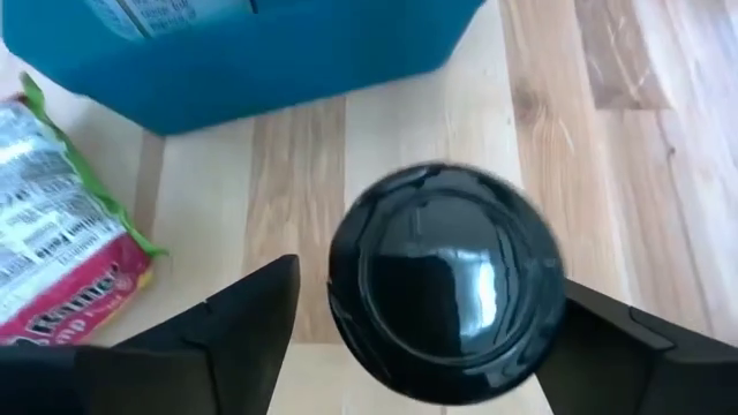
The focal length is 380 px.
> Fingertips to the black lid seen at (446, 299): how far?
Around 4.6 centimeters, I'd say.
